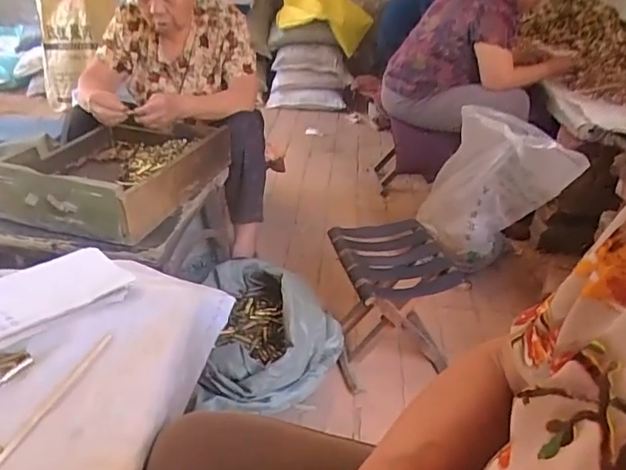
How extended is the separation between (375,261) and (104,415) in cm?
81.5

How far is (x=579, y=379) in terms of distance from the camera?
22.7 centimetres

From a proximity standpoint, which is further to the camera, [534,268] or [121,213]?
[534,268]

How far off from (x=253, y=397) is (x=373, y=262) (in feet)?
1.31

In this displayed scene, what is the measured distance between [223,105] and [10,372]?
1.05m

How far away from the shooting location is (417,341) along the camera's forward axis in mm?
1261

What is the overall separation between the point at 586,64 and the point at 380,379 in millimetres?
1486

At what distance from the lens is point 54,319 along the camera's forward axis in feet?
1.75

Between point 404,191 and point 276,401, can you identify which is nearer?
point 276,401

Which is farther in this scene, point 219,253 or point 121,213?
point 219,253

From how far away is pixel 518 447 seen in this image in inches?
9.26

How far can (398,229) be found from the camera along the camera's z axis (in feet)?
4.34

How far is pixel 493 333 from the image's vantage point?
153.3 centimetres

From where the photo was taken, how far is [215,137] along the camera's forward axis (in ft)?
3.96

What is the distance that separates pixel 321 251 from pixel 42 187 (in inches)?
39.76

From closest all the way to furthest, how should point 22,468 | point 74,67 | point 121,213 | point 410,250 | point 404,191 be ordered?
point 22,468
point 121,213
point 410,250
point 404,191
point 74,67

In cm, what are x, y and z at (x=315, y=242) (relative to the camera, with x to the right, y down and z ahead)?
(0.7, 2.8, 178.9)

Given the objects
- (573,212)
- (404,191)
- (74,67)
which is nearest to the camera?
(573,212)

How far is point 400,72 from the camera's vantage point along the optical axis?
1821 millimetres

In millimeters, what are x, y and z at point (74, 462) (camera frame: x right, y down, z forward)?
(-192, 182, 411)

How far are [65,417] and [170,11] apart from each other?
3.572ft

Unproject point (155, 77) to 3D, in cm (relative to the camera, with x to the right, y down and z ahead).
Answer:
(-45.4, -45.4, 147.0)

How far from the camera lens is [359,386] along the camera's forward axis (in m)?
1.25
